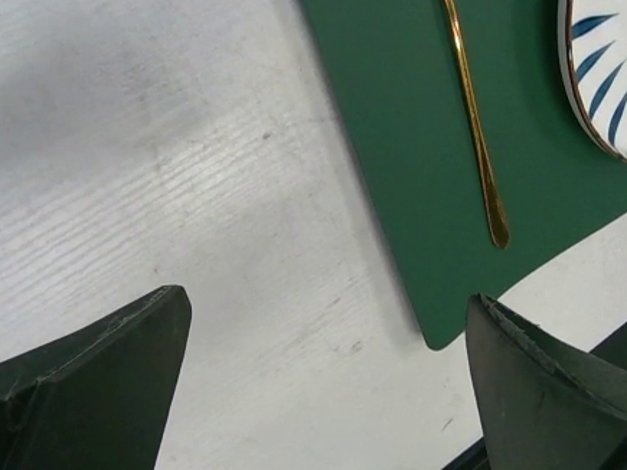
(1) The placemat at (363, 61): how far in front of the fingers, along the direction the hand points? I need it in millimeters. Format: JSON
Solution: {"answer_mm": 138}
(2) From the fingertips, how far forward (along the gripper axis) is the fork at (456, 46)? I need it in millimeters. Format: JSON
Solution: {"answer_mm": 160}
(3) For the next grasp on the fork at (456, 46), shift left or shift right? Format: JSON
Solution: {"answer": "right"}
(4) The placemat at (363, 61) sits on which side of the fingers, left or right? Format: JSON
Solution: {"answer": "right"}
